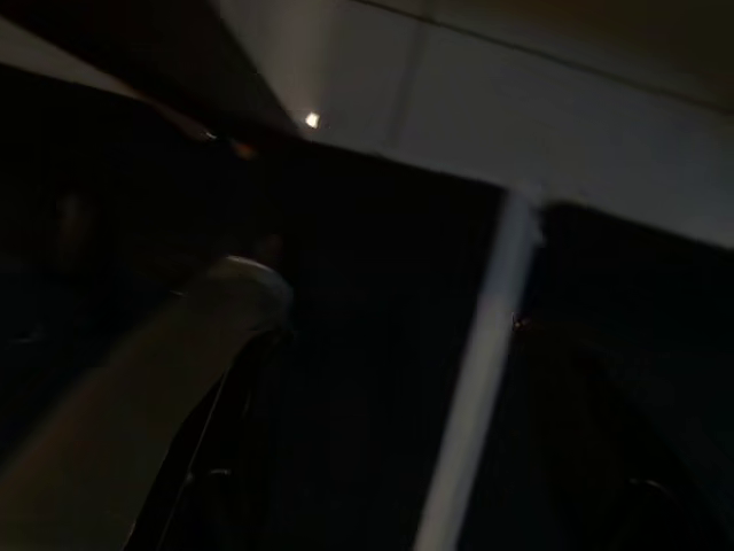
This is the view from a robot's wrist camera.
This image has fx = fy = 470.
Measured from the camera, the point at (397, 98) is 59 cm away.
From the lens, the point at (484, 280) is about 59 cm away.
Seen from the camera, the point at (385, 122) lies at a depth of 59 cm.
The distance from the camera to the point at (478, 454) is 60 cm.
